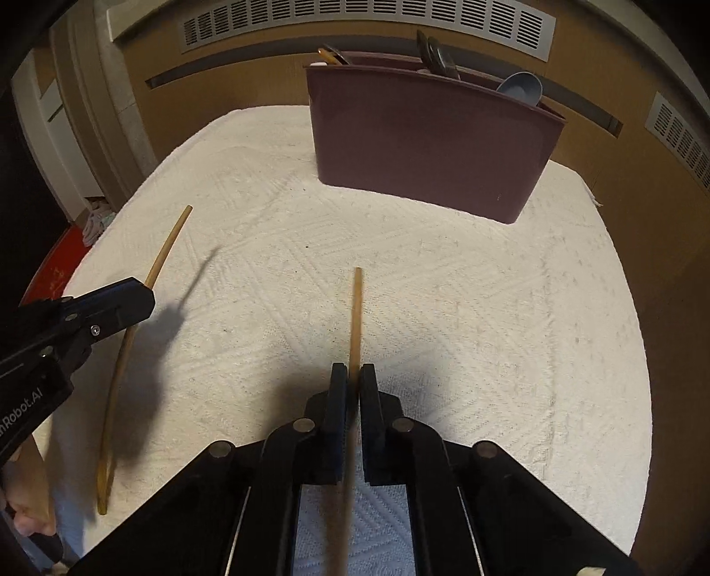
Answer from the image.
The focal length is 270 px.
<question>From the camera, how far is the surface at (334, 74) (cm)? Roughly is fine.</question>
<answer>About 13 centimetres.</answer>
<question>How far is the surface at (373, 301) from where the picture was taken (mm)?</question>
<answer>I'd say 156 millimetres.</answer>
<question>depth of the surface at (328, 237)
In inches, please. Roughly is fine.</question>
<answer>Close to 7 inches.</answer>
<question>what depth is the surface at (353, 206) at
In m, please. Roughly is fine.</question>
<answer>Roughly 0.20 metres from the viewpoint.</answer>
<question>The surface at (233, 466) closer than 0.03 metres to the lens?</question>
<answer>No.</answer>
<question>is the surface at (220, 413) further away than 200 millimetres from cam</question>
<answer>No.</answer>
